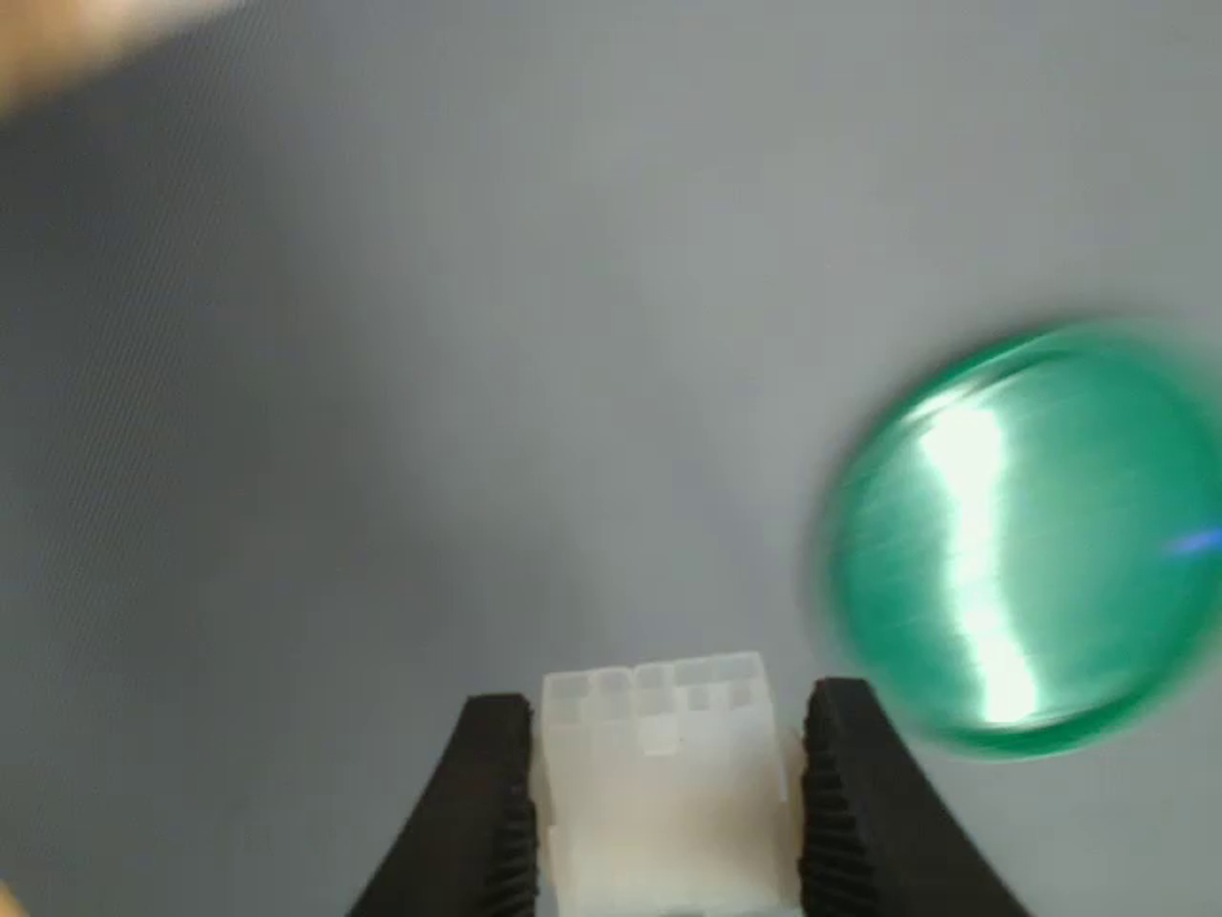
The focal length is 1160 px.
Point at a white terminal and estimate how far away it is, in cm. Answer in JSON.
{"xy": [663, 807], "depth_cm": 11.7}
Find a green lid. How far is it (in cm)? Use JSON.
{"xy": [1028, 514], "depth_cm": 24.7}
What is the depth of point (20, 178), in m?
0.203
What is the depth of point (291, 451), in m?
0.221
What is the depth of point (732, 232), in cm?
22.3
